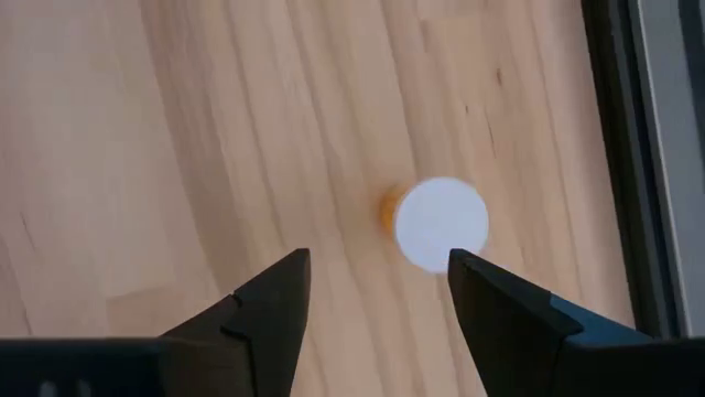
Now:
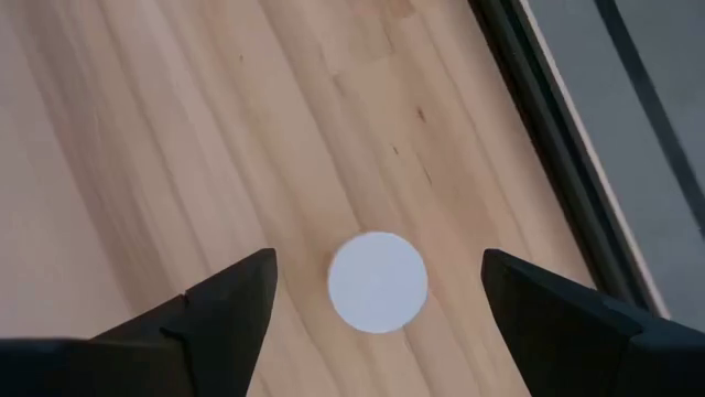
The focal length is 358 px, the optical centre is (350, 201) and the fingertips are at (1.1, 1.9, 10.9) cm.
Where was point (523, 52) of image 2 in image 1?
[622, 36]
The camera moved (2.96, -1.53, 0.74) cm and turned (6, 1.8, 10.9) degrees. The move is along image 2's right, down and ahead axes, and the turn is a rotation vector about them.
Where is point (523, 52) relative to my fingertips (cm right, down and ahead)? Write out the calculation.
In image 1: (622, 36)
Lens distortion: small
Corrected for the turn = (622, 36) rotated by (-6, -1.8, -10.9) degrees = (563, 39)
Disparity in x = 563 − 523 = 40 px
Pixels from centre = 563 − 350 = 213 px
Depth = (focal length × move right − pixels from centre × move ahead) / disparity = (358 × 2.96 − 213 × 0.74) / 40 = (1059.68 − 157.62) / 40 = 902.06 / 40 = 22.6 cm
Right of the camera ≈ 11.1 cm
Down from the camera ≈ -9.5 cm
Offset = (right, down, depth) − fingertips = (11.1, -9.5, 22.6) − (1.1, 1.9, 10.9) = (10.0, -11.4, 11.7) cm
Between the fingers? no
